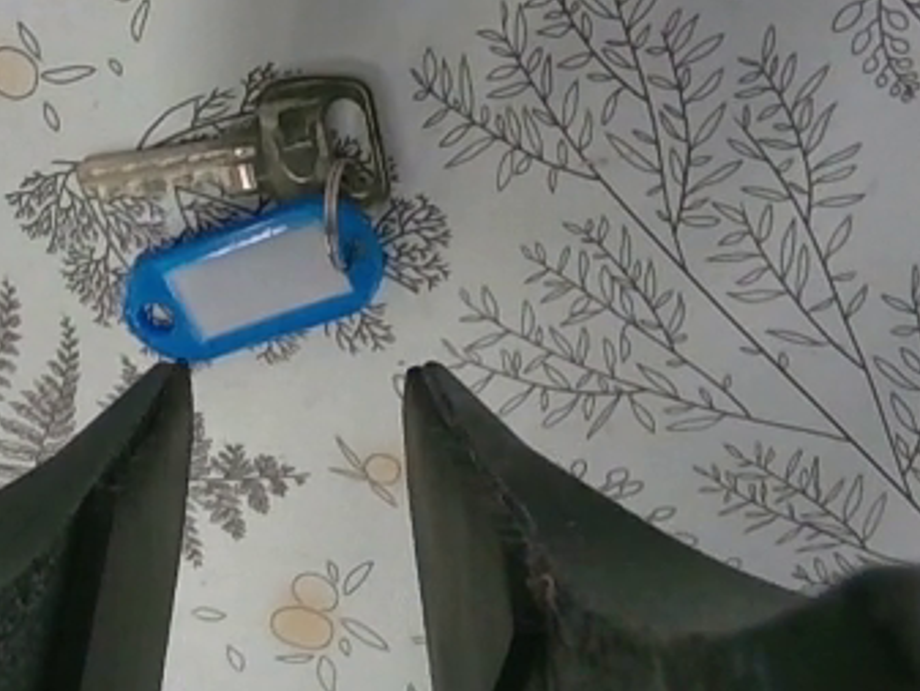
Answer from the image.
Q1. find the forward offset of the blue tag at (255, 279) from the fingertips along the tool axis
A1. The blue tag at (255, 279): 3.2 centimetres.

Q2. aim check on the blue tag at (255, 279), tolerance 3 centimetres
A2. yep

